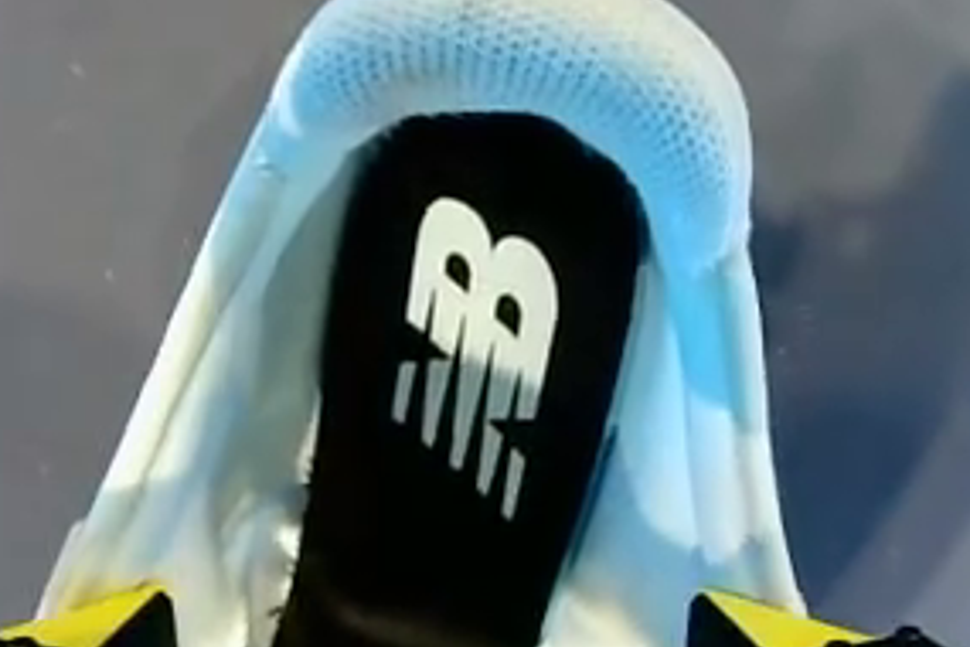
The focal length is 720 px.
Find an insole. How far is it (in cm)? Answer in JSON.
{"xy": [478, 311], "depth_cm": 13.4}
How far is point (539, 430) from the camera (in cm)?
13.5
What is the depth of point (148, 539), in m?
0.099
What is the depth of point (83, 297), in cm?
17.0
